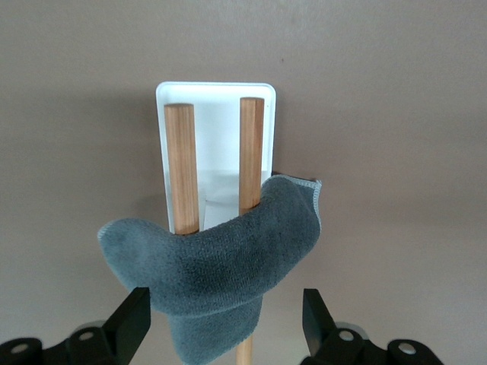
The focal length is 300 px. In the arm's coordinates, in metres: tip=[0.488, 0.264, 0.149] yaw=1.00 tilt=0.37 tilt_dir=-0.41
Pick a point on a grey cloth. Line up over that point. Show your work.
Grey cloth: at (207, 277)
Going straight down, the gripper lands at: (227, 277)
Offset right in the image ≈ -0.012 m
Offset up in the image ≈ 0.003 m
Image right, in the arm's axes = (cos(yaw), sin(yaw)) = (cos(1.00), sin(1.00)) = (0.540, 0.841)
Image up, in the arm's axes = (-sin(yaw), cos(yaw)) = (-0.841, 0.540)
Move = offset right × image right + offset up × image up = -0.012 × (0.540, 0.841) + 0.003 × (-0.841, 0.540) = (-0.009, -0.008) m
New position = tip + move = (0.488, 0.264) + (-0.009, -0.008) = (0.479, 0.256) m
Length of the move = √((-0.009)² + (-0.008)²) = 0.012 m
Already lined up (within 0.02 m)? 0.012 < 0.02, so yes
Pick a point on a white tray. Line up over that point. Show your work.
White tray: at (215, 100)
Going straight down, the gripper lands at: (227, 277)
Offset right in the image ≈ -0.006 m
Offset up in the image ≈ 0.081 m
Image right, in the arm's axes = (cos(yaw), sin(yaw)) = (cos(1.00), sin(1.00)) = (0.540, 0.841)
Image up, in the arm's axes = (-sin(yaw), cos(yaw)) = (-0.841, 0.540)
Move = offset right × image right + offset up × image up = -0.006 × (0.540, 0.841) + 0.081 × (-0.841, 0.540) = (-0.071, 0.039) m
New position = tip + move = (0.488, 0.264) + (-0.071, 0.039) = (0.417, 0.303) m
Length of the move = √((-0.071)² + 0.039²) = 0.081 m
Already lined up (within 0.02 m)? 0.081 ≥ 0.02, so no
